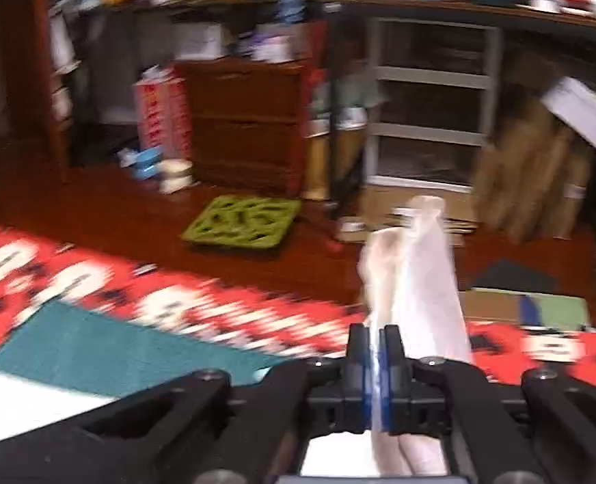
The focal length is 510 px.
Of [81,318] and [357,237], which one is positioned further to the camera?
[357,237]

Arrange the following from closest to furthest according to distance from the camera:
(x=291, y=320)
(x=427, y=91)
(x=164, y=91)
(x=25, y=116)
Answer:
(x=291, y=320) < (x=427, y=91) < (x=164, y=91) < (x=25, y=116)

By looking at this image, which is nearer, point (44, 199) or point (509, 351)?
point (509, 351)

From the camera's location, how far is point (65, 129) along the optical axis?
2074 mm

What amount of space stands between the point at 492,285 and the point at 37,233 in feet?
5.122

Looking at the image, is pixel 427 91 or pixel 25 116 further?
pixel 25 116

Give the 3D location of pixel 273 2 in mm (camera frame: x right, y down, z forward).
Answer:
(-104, -808, 1584)

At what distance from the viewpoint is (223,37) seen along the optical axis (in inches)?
70.27

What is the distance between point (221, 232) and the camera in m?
1.555

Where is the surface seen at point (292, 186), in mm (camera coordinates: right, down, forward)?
(-22, -197, 1791)

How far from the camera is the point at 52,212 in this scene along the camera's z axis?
6.081 feet

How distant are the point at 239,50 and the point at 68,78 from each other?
2.578 feet

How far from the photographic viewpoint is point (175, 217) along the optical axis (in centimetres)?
179.0

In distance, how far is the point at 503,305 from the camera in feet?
4.053

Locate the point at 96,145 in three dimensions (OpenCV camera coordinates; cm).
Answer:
(-100.2, -45.7, 232.3)

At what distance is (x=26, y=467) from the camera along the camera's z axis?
0.186 feet

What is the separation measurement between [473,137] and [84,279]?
1574mm

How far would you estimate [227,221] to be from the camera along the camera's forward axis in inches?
63.42

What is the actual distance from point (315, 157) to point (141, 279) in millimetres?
1272

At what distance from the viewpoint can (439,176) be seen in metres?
1.891

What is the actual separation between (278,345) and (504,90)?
61.89 inches

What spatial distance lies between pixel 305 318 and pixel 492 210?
4.379ft

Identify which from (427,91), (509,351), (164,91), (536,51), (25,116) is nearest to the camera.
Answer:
(509,351)
